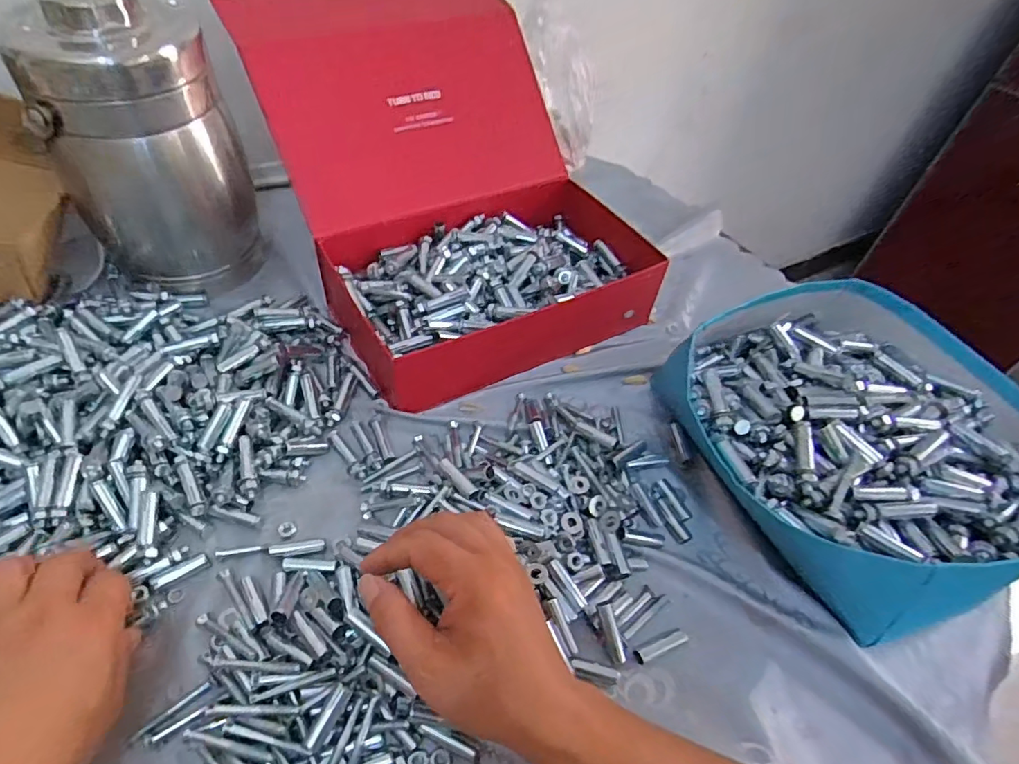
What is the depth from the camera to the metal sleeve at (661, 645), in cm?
38.3
